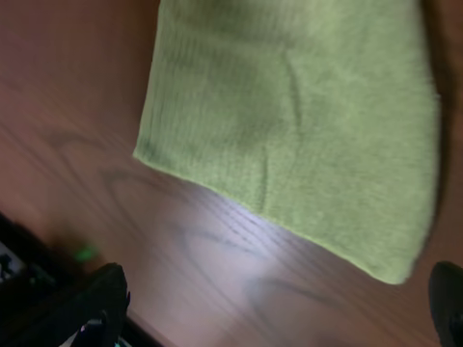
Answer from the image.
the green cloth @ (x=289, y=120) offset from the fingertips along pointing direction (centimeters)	19.6
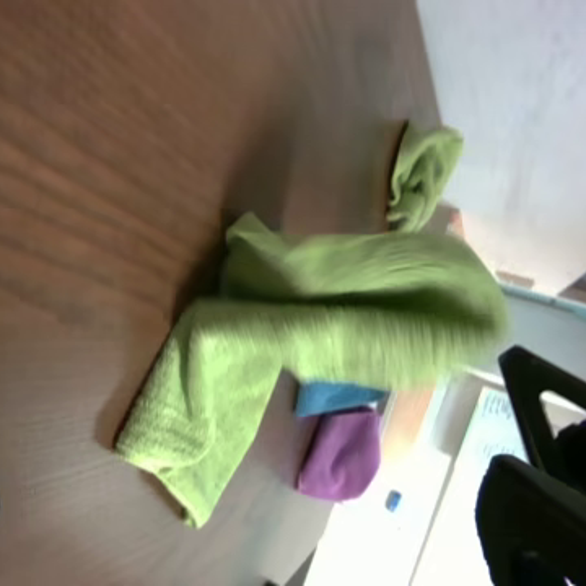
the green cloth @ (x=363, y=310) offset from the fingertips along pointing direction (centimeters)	19.4
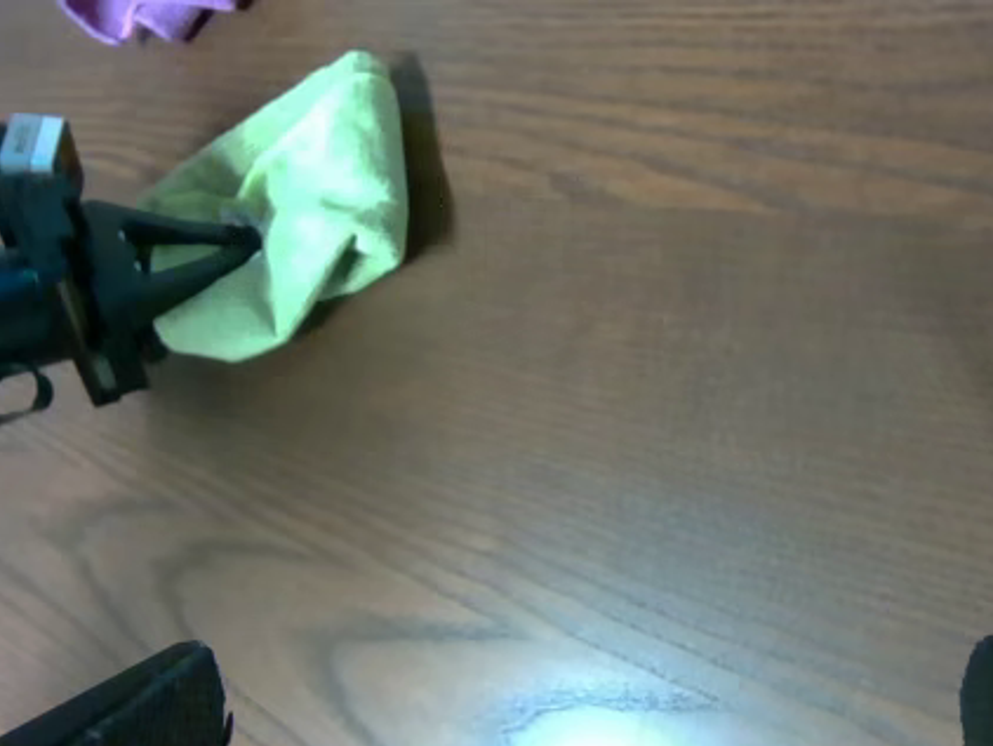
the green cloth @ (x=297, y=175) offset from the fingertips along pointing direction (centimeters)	29.9
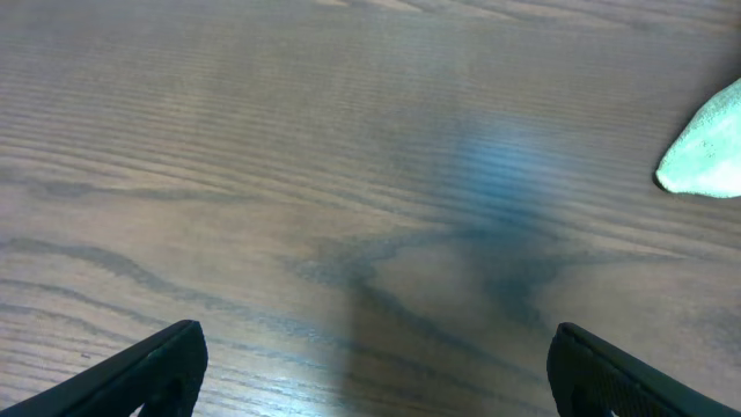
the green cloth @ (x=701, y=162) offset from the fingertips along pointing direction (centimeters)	14.1
